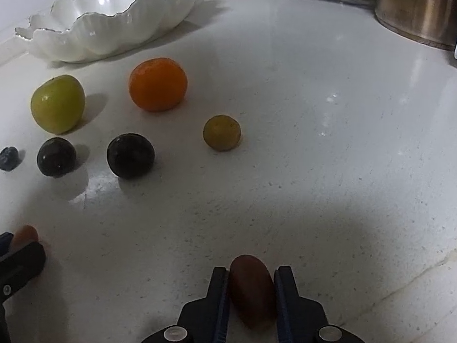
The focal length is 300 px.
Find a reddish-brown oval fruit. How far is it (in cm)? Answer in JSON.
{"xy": [253, 294], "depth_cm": 11.1}
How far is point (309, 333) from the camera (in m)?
0.080
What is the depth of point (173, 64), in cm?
20.7
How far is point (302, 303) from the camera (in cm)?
9.5
